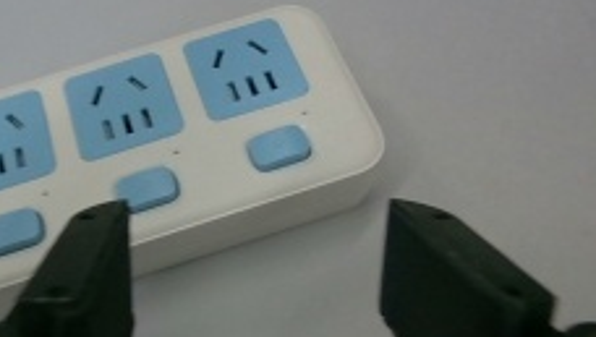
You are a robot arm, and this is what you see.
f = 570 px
How far is the power strip at (116,160) from me, looking through this camera?
A. 0.17 m B. 0.08 m
A
Roughly how far is the point at (304,283) from the power strip at (116,160) in the actual scene?
A. 0.24 m B. 0.07 m C. 0.44 m D. 0.13 m
B
Depth reading at the point at (181,74)?
A. 0.04 m B. 0.02 m C. 0.09 m D. 0.19 m
D
Measure how much further back the point at (458,129) is relative to the point at (189,66).
A. 0.02 m B. 0.03 m C. 0.01 m
B
